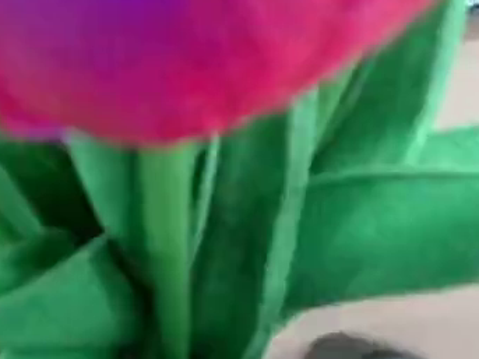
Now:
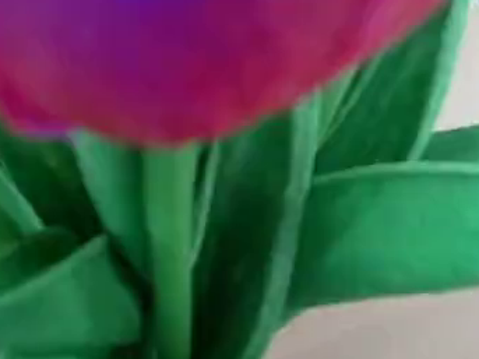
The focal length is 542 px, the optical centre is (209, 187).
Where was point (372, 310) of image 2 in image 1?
[467, 304]
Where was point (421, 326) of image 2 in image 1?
out of view
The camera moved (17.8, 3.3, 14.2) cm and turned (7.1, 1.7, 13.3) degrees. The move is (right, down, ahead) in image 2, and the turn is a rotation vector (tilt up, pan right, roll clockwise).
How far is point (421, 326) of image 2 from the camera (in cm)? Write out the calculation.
Same point in image 1: out of view, so can't triangulate
Depth ~ 50.6 cm
